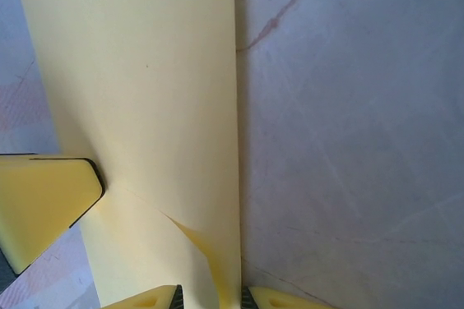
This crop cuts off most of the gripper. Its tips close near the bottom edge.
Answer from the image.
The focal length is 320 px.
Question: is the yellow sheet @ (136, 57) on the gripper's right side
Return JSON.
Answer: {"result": false}

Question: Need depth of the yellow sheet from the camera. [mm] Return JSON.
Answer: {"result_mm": 87}

